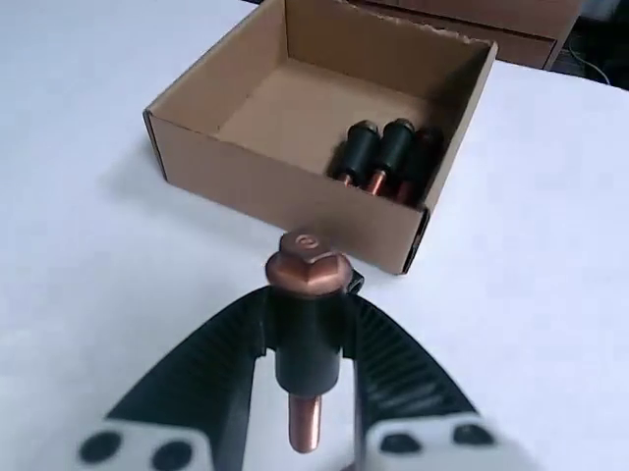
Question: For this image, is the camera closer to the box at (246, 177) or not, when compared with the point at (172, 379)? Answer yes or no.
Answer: No

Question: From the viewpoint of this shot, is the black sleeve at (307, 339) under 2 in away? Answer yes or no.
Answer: No

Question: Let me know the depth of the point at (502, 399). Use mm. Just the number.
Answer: 232

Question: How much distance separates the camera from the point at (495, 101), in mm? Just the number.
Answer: 383

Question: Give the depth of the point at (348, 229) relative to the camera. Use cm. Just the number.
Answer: 26.3

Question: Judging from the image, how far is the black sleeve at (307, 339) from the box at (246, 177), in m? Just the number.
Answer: 0.160

